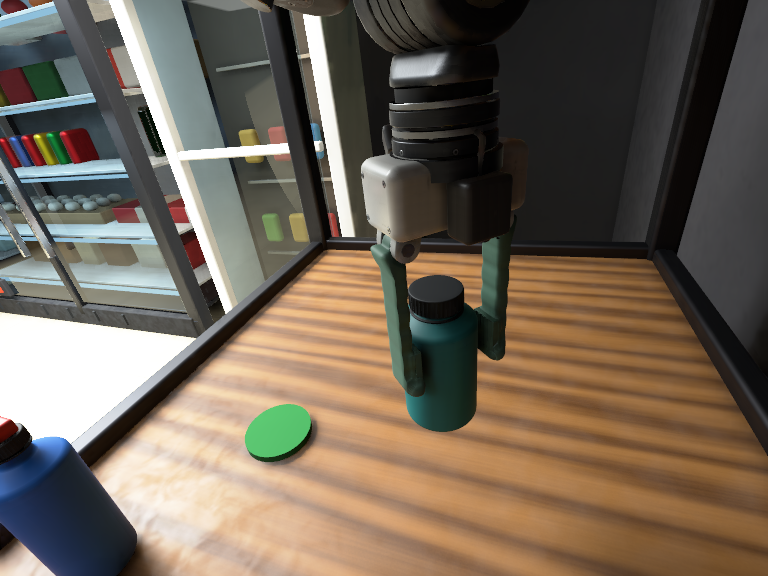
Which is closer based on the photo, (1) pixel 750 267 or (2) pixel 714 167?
(1) pixel 750 267

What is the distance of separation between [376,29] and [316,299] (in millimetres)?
680

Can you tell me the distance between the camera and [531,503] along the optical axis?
40.8 cm

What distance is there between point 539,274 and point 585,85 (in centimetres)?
168.0

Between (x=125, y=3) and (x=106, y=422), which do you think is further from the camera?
(x=125, y=3)

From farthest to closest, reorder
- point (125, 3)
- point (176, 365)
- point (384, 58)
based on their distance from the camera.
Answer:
point (384, 58), point (125, 3), point (176, 365)

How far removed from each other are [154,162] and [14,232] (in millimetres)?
1093

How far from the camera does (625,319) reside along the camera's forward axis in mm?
664

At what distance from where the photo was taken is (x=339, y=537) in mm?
400

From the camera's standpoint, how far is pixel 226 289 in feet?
7.053

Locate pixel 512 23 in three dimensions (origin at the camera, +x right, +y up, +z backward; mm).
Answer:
(62, 127, -184)

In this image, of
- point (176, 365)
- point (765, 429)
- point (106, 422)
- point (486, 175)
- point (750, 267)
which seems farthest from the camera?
point (750, 267)

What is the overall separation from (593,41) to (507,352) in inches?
78.75

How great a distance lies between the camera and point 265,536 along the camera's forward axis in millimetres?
409

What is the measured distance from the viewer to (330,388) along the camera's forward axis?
1.958ft

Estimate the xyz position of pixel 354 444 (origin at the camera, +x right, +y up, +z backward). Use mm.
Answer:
(-39, -205, -500)

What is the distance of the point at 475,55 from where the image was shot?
0.594 feet

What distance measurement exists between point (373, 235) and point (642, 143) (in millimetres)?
1358

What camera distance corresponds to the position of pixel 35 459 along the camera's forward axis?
0.327m

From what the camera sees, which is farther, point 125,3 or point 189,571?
point 125,3

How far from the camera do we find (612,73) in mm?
1915

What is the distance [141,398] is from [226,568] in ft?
1.031

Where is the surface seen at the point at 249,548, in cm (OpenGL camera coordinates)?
(-14.1, -27.3, -40.0)
